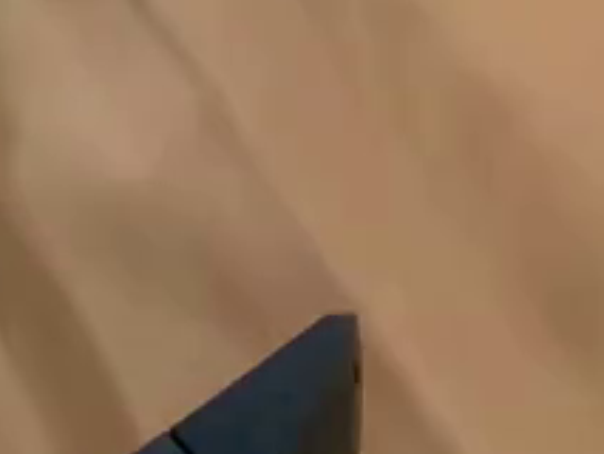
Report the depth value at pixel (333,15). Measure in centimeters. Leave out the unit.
33.4
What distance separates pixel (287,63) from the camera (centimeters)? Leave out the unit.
32.9
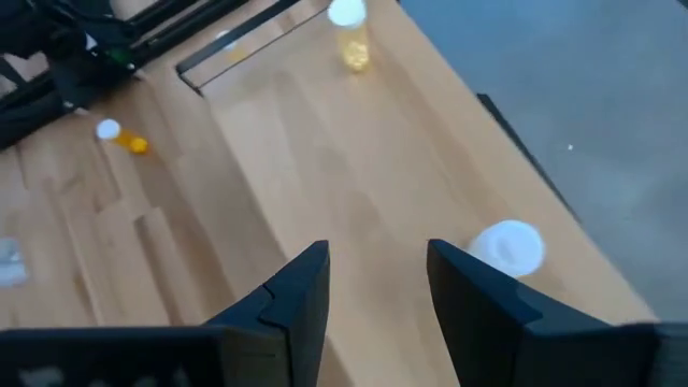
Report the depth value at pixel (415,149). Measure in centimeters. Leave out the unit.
28.3
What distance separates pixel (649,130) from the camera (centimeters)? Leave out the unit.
121.5
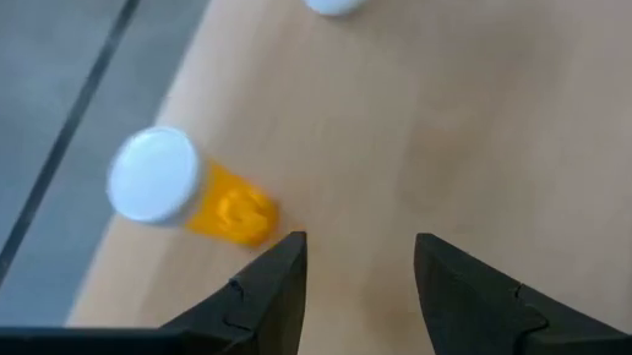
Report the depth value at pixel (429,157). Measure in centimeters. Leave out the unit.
14.4
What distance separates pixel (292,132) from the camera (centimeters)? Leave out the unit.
16.4
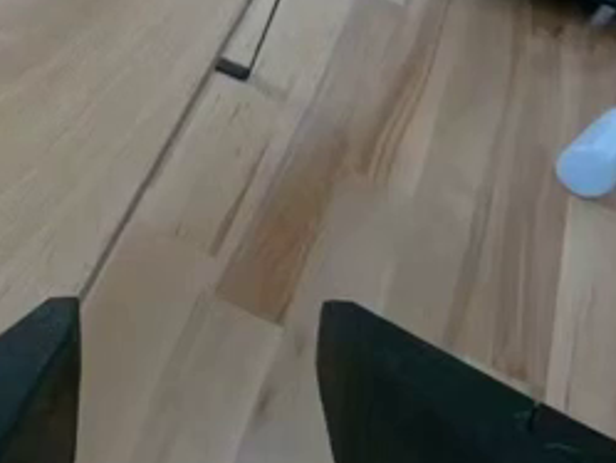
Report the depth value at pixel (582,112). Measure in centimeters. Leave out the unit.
57.2
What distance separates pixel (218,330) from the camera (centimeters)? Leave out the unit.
38.8
